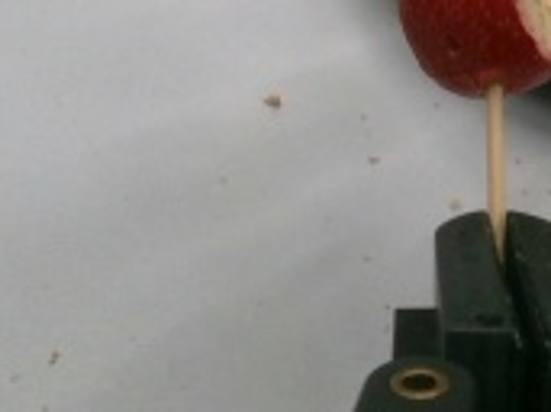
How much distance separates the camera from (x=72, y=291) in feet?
0.510

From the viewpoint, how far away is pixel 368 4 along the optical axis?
218mm

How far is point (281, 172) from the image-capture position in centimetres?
17.5

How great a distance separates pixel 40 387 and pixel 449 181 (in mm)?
101

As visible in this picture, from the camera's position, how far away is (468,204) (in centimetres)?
16.8

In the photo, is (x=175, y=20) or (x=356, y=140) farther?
(x=175, y=20)

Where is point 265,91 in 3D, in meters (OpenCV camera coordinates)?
(-0.002, -0.030, 0.193)

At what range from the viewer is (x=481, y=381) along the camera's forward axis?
72mm

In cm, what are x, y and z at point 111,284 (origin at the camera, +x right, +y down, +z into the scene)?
(-3.3, 1.7, 15.6)

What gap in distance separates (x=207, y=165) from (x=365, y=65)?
5.6cm

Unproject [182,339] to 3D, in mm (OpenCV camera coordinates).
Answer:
(-18, 27, 148)

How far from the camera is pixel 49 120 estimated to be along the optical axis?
0.611 feet

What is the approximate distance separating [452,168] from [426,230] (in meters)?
0.022

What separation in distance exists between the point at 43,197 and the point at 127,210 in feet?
0.062

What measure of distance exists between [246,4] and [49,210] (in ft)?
0.288

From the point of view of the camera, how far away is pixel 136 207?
6.67 inches

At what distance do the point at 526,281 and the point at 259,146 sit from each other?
110 millimetres

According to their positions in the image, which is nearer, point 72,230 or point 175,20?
point 72,230

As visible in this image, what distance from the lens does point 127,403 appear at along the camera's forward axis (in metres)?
0.140

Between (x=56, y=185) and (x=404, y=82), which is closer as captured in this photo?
(x=56, y=185)

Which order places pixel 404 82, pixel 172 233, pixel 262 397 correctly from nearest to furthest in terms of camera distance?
pixel 262 397, pixel 172 233, pixel 404 82

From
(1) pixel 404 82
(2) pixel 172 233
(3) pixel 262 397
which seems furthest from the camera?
(1) pixel 404 82

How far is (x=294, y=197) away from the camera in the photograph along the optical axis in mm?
171
